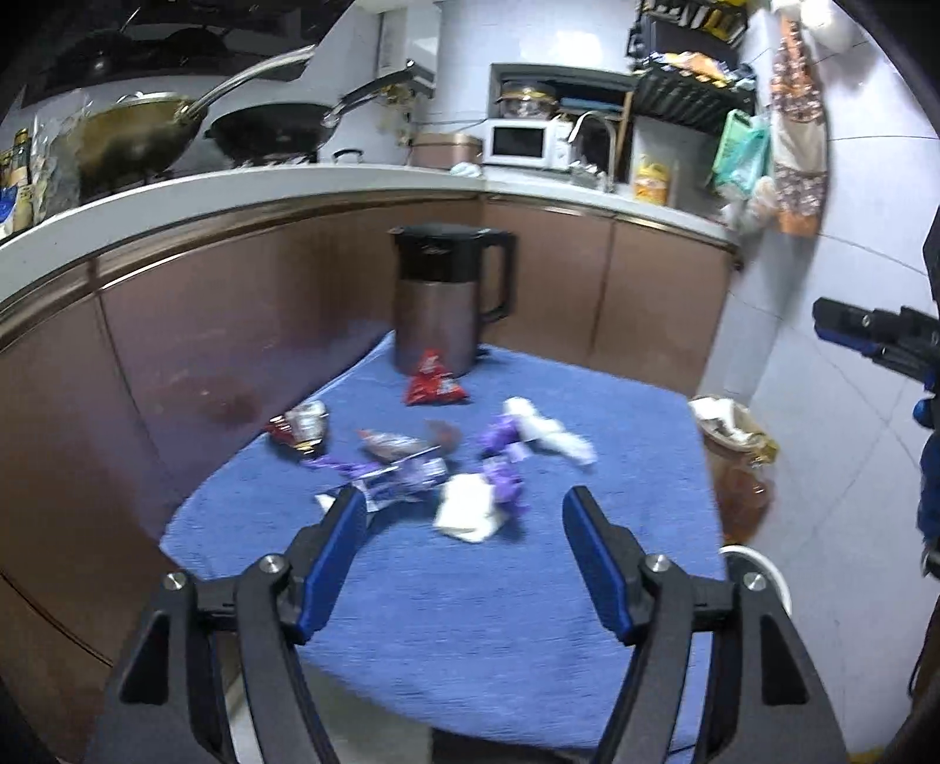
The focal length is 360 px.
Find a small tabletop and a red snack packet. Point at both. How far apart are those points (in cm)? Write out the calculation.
Small tabletop: at (470, 616), depth: about 26.2 cm
Red snack packet: at (433, 387), depth: about 51.5 cm
Offset in the image plane: about 20.3 cm
Depth offset = 51.5 - 26.2 = 25.3 cm
Distance = sqrt(offset in the image plane^2 + depth offset^2) = sqrt(20.3^2 + 25.3^2) = 32.4 cm
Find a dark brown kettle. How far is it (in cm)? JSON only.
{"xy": [444, 306], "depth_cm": 53.5}
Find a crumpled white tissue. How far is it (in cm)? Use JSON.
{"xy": [549, 432], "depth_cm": 44.0}
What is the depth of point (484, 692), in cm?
20.3
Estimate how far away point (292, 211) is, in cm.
39.3
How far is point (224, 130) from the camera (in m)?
0.457
